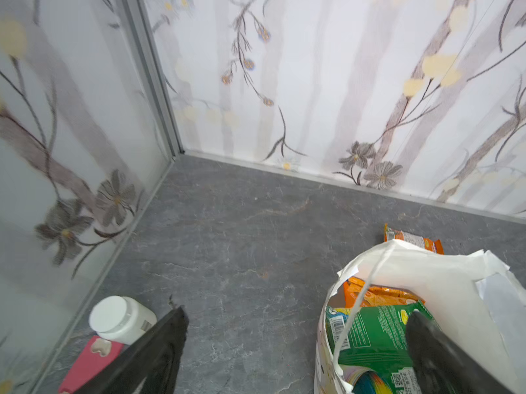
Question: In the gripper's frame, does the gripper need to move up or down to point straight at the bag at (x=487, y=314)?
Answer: Down.

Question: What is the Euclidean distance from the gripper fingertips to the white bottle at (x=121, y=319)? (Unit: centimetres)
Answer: 30.5 cm.

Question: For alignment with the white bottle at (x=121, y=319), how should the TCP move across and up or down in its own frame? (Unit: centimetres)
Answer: Left by 22.0 cm, down by 17.0 cm.

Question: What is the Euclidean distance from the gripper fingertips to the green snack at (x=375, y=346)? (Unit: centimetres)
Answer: 22.4 cm.

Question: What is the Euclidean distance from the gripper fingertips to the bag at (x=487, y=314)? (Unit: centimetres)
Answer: 27.8 cm.

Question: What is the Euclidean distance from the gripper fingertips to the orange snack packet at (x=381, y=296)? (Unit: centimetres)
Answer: 28.7 cm.

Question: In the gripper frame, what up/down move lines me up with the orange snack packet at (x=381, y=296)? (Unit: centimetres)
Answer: Down by 18.9 cm.

